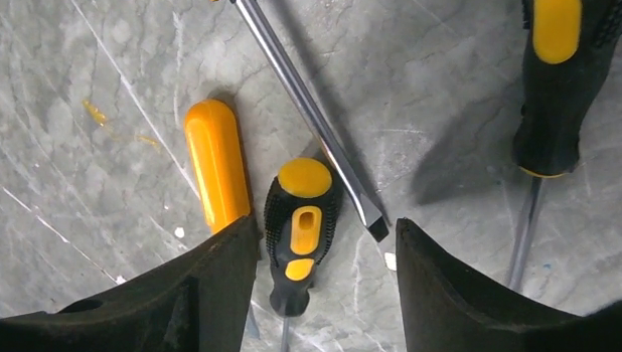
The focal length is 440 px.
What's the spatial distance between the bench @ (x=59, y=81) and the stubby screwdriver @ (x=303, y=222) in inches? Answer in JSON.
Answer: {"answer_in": 4.8}
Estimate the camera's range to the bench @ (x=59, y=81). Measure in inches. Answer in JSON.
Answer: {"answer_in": 7.4}
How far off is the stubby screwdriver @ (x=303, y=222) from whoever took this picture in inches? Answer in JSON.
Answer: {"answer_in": 5.9}
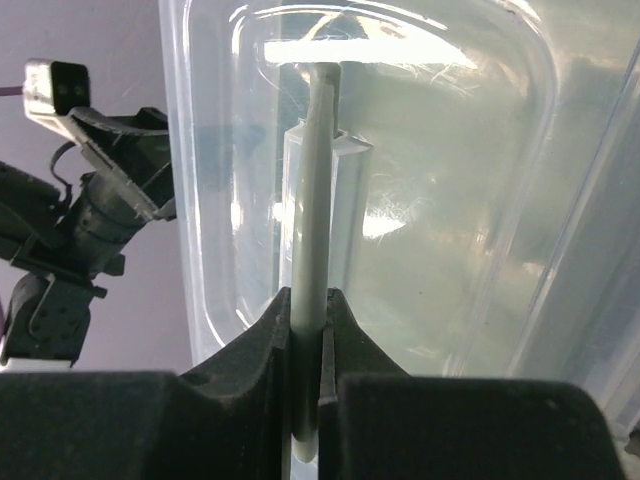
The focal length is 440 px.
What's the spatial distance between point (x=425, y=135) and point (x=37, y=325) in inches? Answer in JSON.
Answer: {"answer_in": 13.9}
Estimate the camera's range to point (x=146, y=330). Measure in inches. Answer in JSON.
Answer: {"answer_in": 30.1}
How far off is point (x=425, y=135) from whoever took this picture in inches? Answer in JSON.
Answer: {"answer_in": 10.3}
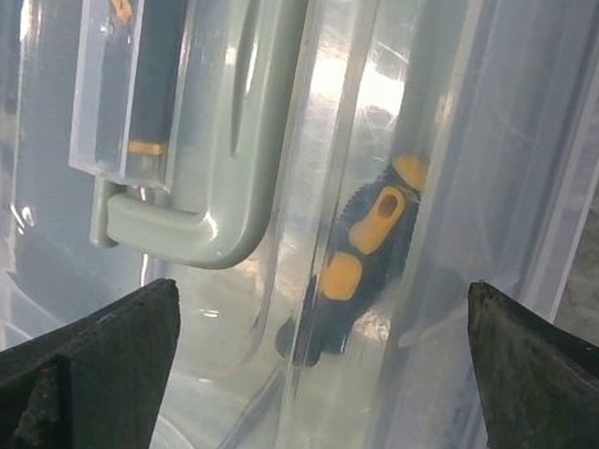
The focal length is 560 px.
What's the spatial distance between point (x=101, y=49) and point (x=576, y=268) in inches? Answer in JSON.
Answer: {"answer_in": 10.0}
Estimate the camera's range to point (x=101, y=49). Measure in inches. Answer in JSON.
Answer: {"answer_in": 6.2}
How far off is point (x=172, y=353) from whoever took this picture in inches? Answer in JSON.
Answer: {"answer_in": 5.8}
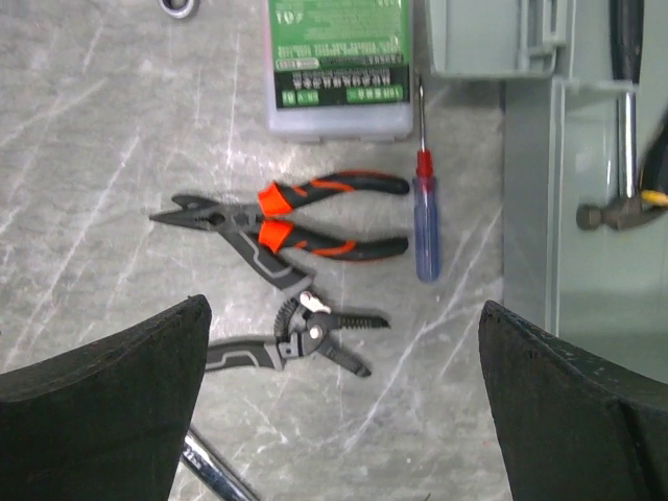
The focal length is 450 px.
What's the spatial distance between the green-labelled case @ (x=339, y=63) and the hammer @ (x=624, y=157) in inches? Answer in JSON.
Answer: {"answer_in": 7.6}
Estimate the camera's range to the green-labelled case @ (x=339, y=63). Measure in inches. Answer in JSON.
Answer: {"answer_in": 9.8}
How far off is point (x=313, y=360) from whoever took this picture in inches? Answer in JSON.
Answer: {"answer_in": 12.6}
